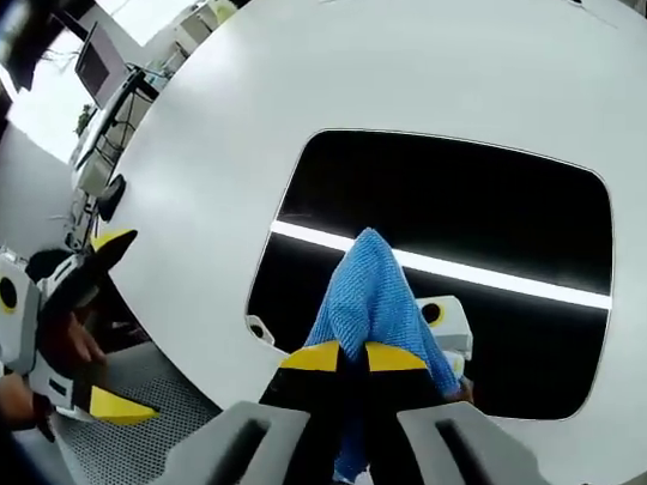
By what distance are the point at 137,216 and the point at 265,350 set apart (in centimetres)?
30.5

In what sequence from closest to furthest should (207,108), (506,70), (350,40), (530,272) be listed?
(530,272) < (506,70) < (350,40) < (207,108)

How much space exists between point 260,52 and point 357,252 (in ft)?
1.26

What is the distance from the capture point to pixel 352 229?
156 millimetres

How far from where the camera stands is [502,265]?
0.11 m

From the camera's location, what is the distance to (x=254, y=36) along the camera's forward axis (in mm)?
361

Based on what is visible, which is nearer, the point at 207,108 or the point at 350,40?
the point at 350,40

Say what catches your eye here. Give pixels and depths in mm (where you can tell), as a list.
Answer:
- dark rectangular mirror (458, 226)
- blue cleaning cloth (369, 291): 111 mm

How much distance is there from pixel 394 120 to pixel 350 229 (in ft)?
0.31

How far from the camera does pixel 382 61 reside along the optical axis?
0.658ft

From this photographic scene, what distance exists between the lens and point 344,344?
98mm

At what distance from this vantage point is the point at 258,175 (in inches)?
8.33

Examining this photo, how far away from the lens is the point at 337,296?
110 mm

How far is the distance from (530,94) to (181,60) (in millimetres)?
4345

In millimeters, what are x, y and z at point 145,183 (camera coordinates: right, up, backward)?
(-289, 89, -325)

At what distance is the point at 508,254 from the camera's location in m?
0.11

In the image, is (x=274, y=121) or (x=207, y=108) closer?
(x=274, y=121)

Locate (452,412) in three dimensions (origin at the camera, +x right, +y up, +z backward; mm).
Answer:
(37, -51, -54)
